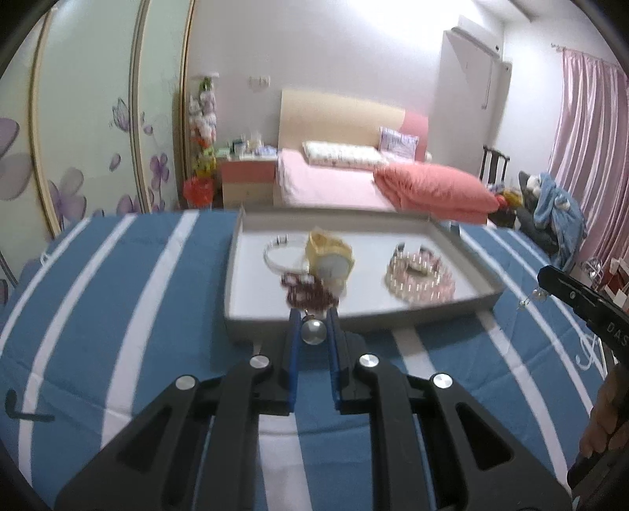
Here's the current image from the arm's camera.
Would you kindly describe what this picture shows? A black two-fingered gripper reaches over a blue and white striped surface toward a shallow tray of jewelry, with a pink bed and curtains in the bedroom behind it.
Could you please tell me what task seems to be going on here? A gripper appears to be handling a small, shiny round item near a tray of jewelry, perhaps to sort it.
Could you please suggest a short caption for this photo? Gripper at a jewelry tray in a bedroom
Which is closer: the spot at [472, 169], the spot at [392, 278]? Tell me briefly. Pretty sure it's the spot at [392, 278].
